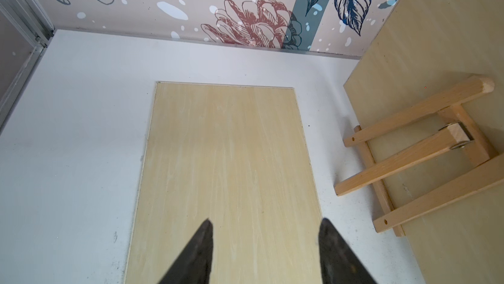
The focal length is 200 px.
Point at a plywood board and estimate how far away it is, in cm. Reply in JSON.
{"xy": [227, 168], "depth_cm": 35.2}
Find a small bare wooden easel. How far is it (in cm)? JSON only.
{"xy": [497, 168], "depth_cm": 19.3}
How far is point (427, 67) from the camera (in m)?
0.27
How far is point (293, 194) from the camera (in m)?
0.36
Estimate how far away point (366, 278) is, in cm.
6.3
